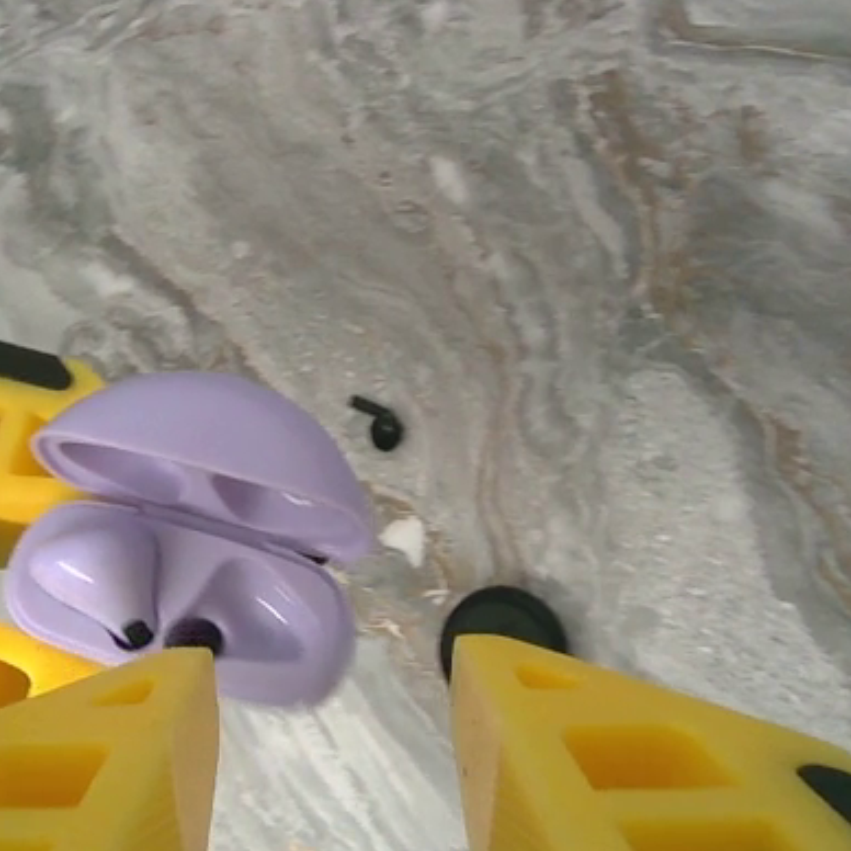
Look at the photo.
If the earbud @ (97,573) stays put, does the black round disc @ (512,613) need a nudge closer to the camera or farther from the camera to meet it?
Closer

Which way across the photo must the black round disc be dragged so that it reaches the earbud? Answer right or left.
Left

